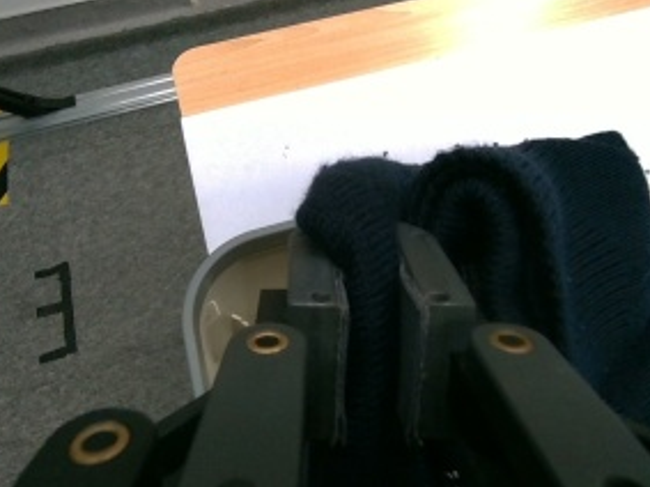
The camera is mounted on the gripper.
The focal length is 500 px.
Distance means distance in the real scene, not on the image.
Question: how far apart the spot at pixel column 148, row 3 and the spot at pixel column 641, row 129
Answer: That's roughly 51.0 inches.

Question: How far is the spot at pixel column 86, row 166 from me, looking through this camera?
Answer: Estimated at 42.9 inches.

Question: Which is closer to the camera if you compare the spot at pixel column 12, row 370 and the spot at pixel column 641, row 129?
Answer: The spot at pixel column 641, row 129, by the look of it.

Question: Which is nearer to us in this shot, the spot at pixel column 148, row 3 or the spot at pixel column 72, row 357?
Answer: The spot at pixel column 72, row 357 is the nearer one.

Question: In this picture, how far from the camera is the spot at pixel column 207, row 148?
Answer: The spot at pixel column 207, row 148 sits about 13.7 inches away.

